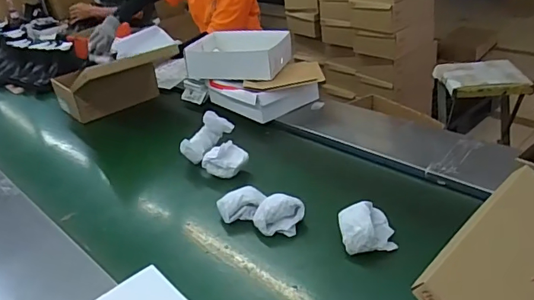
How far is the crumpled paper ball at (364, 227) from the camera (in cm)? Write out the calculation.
Opposite edges: (360, 201), (372, 251)
Real size: about 11.4 cm
Size in the image = sqrt((372 - 360)^2 + (251 - 201)^2) = 51 px
Focal length: about 480 px
Depth = focal length * real size / size in the image = 480 * 11.4 / 51 = 107.3 cm
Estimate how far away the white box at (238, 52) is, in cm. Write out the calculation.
Opposite edges: (184, 55), (292, 55)
Real size: about 40.0 cm
Size in the image = 292 - 184 = 108 px
Depth = focal length * real size / size in the image = 480 * 40.0 / 108 = 177.8 cm
